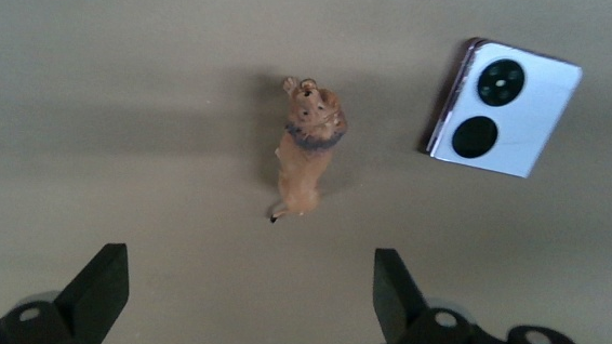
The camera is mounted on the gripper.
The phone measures 76 millimetres across.
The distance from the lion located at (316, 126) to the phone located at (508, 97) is 144 millimetres.
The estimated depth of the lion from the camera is 215 millimetres.
